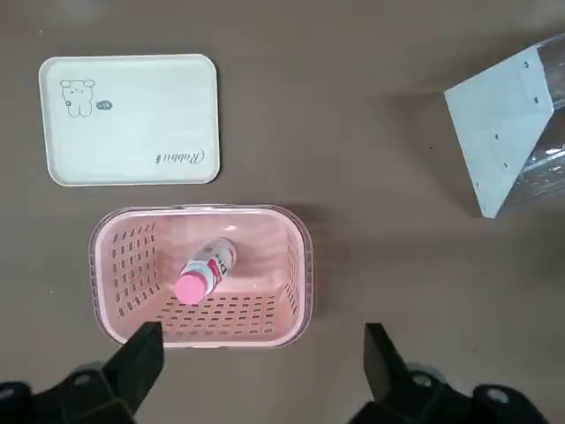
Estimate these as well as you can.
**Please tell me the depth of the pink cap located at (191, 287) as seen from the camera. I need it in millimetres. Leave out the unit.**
432

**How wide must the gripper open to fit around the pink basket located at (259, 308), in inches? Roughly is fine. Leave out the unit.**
8

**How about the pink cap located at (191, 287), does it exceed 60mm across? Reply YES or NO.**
NO

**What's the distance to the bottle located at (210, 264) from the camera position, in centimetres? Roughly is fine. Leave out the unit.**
48

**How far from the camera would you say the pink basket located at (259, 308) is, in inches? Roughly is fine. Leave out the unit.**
23

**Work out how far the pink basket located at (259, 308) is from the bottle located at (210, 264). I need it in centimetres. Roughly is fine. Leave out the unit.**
14

